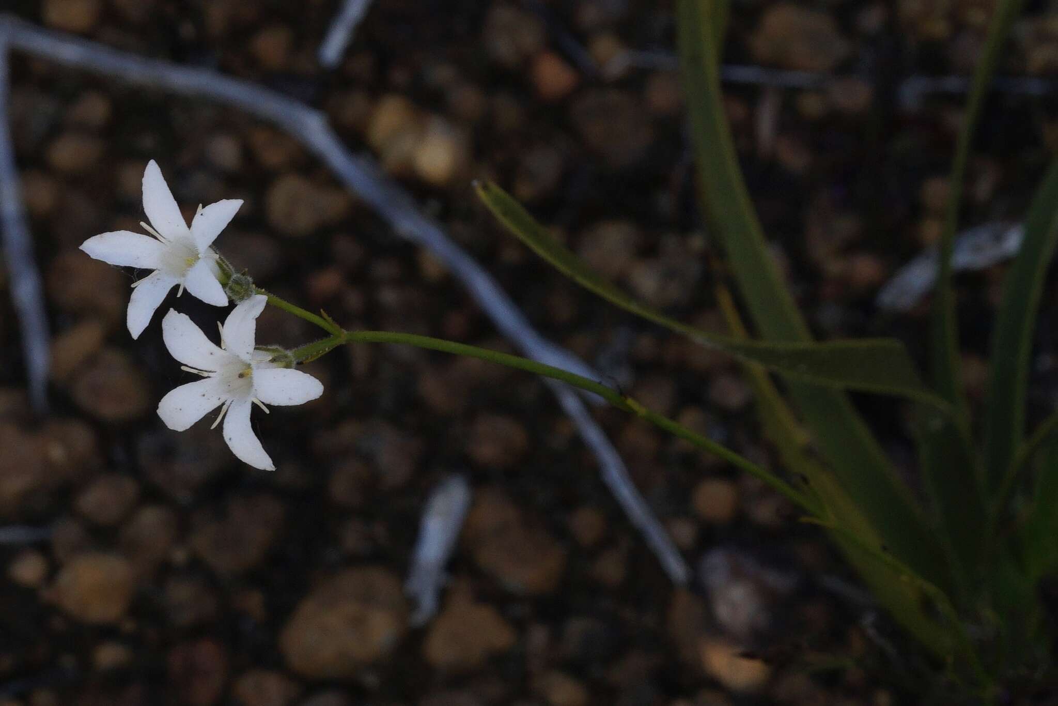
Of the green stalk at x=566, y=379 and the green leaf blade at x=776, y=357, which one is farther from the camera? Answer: The more distant is the green leaf blade.
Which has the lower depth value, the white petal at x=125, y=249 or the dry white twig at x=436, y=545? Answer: It looks like the white petal is nearer.
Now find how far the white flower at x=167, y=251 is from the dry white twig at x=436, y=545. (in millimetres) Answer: About 78 millimetres apart.
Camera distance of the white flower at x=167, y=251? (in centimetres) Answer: The white flower at x=167, y=251 sits about 15.5 centimetres away.
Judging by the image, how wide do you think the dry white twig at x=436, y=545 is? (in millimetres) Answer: Maybe 6 millimetres.
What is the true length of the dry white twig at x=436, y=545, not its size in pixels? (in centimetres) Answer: It's 2.4 centimetres long.
